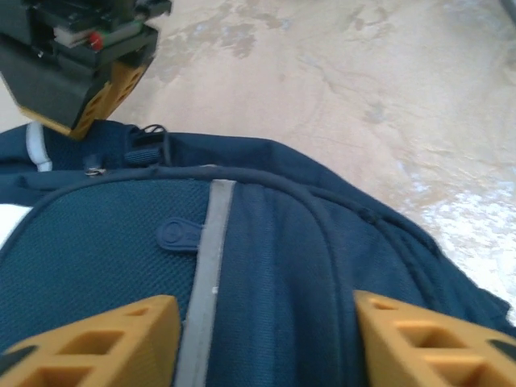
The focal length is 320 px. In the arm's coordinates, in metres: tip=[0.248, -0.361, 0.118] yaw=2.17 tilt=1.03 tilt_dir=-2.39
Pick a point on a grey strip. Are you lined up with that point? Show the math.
Grey strip: pixel (196, 343)
Where the gripper would land if lowered straight down: (269, 316)
Offset right in the image ~ -0.022 m
Offset up in the image ~ -0.008 m
Image right, in the arm's axes = (cos(yaw), sin(yaw)) = (cos(2.17), sin(2.17)) = (-0.564, 0.826)
Image up, in the arm's axes = (-sin(yaw), cos(yaw)) = (-0.826, -0.564)
Move = offset right * image right + offset up * image up = -0.022 * (-0.564, 0.826) + (-0.008) * (-0.826, -0.564) = (0.019, -0.014) m
New position = tip + move = (0.248, -0.361) + (0.019, -0.014) = (0.267, -0.375) m
Length of the move = sqrt(0.019**2 + (-0.014)**2) = 0.024 m
Lined up (within 0.02 m)? 0.024 >= 0.02, so no
